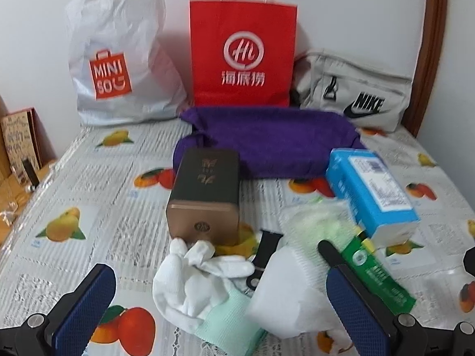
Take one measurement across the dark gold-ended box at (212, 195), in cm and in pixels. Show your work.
True size ≈ 7.5 cm
Edge pixels: (170, 194), (238, 197)
Apparent size = √((238 − 170)² + (197 − 194)²) = 68 px
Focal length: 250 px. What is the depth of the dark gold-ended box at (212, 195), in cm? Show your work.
Distance = focal length × true size / apparent size = 250 × 7.5 / 68 = 27.6 cm
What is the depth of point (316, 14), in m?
0.507
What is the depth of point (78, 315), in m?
0.070
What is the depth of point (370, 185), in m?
0.304
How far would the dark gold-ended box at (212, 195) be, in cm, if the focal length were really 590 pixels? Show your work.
Distance = focal length × true size / apparent size = 590 × 7.5 / 68 = 65.1 cm
